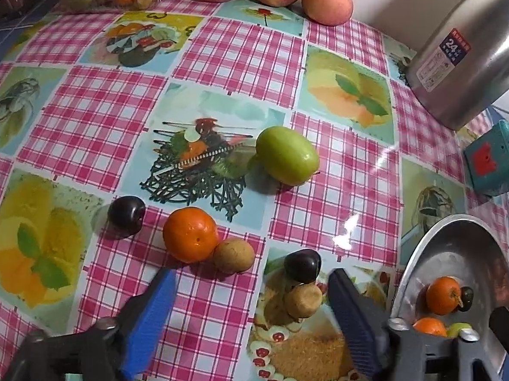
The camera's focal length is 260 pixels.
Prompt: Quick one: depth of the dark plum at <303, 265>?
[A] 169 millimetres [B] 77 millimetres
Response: [A] 169 millimetres

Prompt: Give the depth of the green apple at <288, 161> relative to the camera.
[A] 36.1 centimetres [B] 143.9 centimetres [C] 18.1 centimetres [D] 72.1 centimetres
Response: [C] 18.1 centimetres

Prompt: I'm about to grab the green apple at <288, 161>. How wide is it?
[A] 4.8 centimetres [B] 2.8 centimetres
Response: [A] 4.8 centimetres

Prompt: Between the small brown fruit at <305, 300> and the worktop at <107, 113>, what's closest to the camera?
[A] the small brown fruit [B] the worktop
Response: [A] the small brown fruit

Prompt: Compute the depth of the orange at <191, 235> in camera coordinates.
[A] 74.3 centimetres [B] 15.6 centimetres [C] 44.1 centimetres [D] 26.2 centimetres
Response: [B] 15.6 centimetres

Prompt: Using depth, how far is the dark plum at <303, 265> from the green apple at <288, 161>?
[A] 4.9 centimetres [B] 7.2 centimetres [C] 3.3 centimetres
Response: [B] 7.2 centimetres

